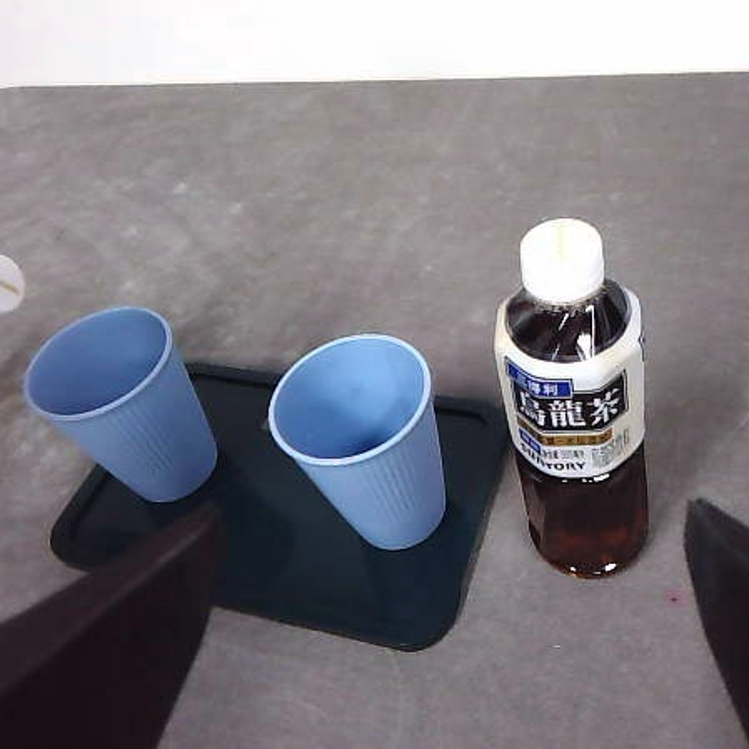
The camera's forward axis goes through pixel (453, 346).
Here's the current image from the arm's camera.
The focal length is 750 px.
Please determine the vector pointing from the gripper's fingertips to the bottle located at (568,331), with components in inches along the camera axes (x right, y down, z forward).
(1.7, -1.4, 6.3)

